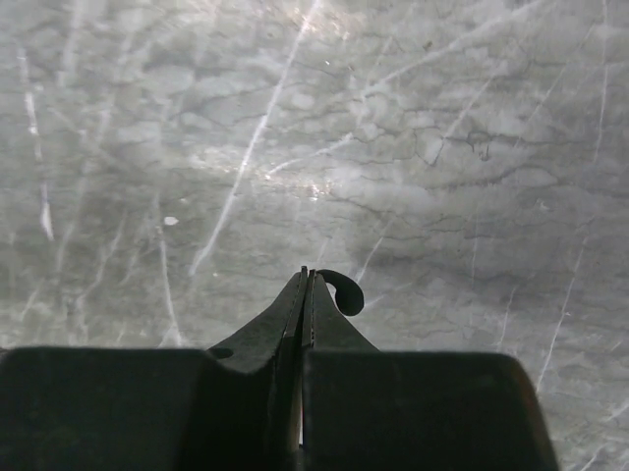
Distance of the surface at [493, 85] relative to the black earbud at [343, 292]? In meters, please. 0.116
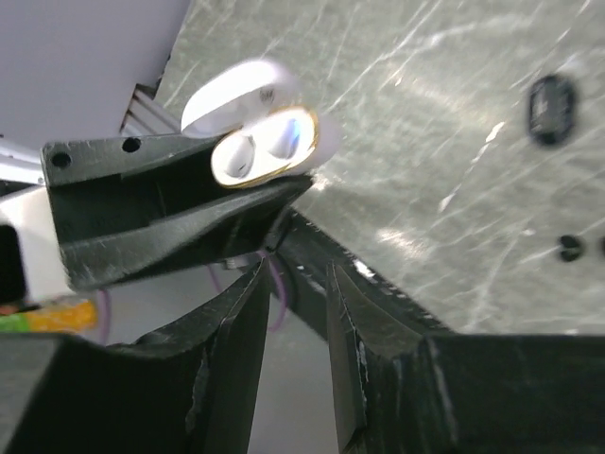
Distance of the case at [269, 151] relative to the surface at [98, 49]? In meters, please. 0.576
